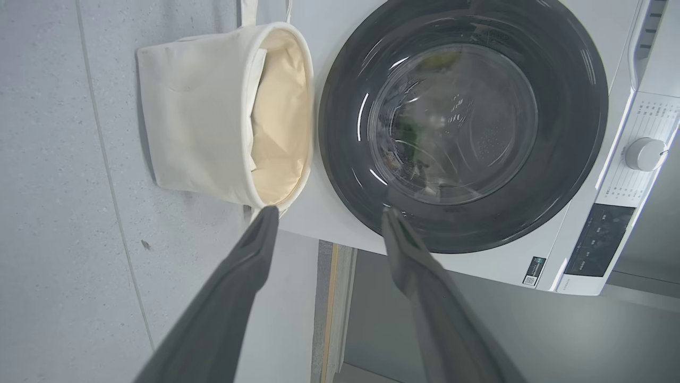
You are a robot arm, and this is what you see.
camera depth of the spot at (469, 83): 479 millimetres
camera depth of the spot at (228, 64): 338 millimetres
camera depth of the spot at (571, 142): 405 millimetres
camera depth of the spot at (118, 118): 372 millimetres
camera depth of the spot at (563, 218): 454 millimetres
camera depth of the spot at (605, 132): 397 millimetres
